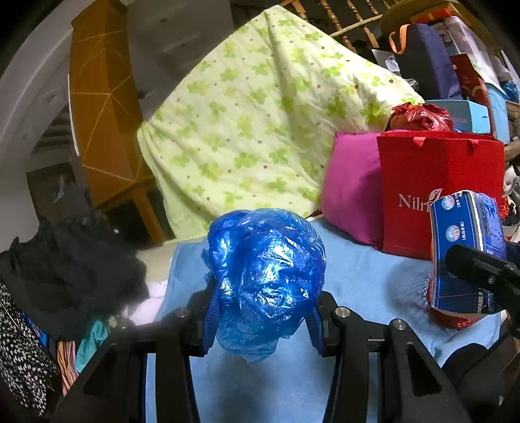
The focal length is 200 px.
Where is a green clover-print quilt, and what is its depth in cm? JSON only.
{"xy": [242, 134], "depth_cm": 102.8}
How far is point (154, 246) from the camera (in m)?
1.018
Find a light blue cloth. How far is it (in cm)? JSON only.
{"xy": [284, 388], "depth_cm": 26.2}
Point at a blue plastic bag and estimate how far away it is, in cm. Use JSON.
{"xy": [264, 257], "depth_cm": 8.2}
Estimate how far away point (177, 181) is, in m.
1.001
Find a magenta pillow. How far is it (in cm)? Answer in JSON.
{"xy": [353, 185], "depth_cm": 56.4}
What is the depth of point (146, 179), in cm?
98.9
